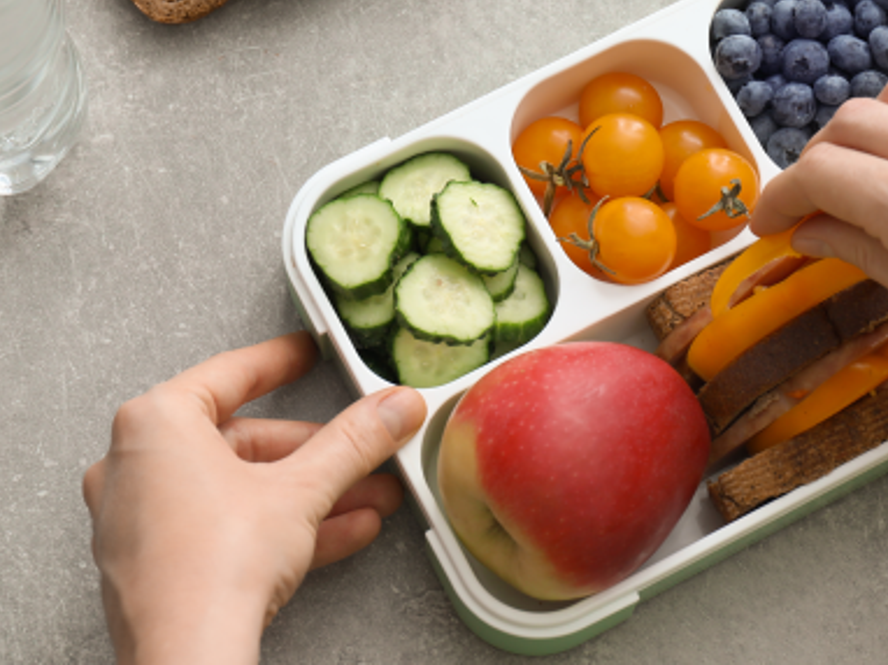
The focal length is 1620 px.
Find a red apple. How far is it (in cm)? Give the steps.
Location: (570, 466)
Endpoints: (461, 540), (686, 387)
Size in the image = √((686 - 461)² + (540 - 387)²) = 272 px
Actual size ≈ 7.1 cm
Distance = focal length · actual size / size in the image = 1620 · 7.1 / 272 = 42.3 cm
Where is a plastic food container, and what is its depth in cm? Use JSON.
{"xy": [619, 308], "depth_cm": 45.5}
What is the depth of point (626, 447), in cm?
42.0
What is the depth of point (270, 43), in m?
0.510
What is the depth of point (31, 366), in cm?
48.7
